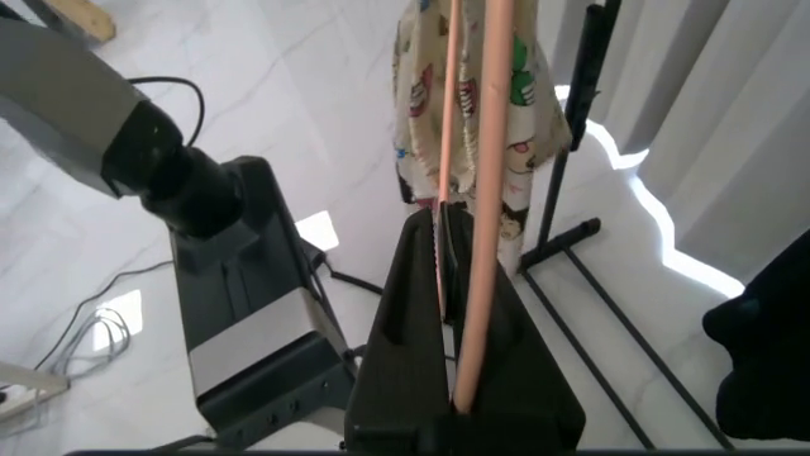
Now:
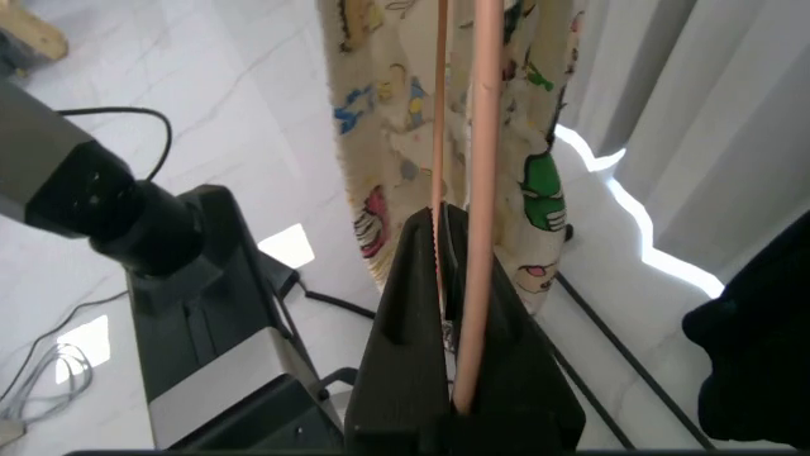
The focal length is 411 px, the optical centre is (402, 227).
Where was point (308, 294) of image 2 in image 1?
[333, 274]
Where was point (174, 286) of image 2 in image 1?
[214, 248]
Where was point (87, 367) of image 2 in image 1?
[125, 332]
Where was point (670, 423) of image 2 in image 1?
[689, 421]
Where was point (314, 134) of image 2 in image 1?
[345, 120]
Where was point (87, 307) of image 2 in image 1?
[127, 275]
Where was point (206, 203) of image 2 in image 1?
[246, 172]
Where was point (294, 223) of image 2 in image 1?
[320, 210]
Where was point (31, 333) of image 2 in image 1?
[75, 298]
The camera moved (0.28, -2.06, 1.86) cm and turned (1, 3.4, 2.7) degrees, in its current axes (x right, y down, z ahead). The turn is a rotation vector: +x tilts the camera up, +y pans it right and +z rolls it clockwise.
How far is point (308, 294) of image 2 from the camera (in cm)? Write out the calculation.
Same point in image 1: (333, 274)
Lens distortion: small
Corrected for the turn = (333, 274) rotated by (-1, -3.4, -2.7) degrees = (310, 286)
Disparity in y = 286 - 294 = -8 px, too small to triangulate
Estimated depth ~ 121.4 cm
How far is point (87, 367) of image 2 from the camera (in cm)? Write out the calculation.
Same point in image 1: (125, 332)
Lens distortion: small
Corrected for the turn = (125, 332) rotated by (-1, -3.4, -2.7) degrees = (92, 359)
Disparity in y = 359 - 367 = -8 px, too small to triangulate
Estimated depth ~ 116.1 cm
